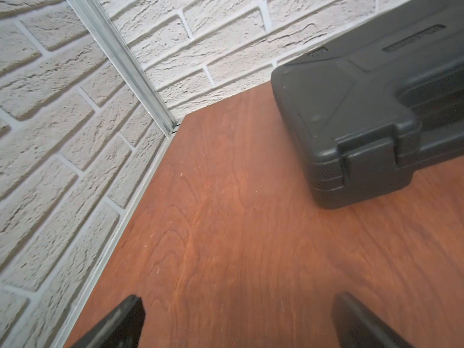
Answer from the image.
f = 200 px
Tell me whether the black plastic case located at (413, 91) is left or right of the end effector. right
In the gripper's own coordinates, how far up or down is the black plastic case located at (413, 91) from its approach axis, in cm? up 8 centimeters
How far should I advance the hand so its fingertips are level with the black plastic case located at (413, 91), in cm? 10 centimeters
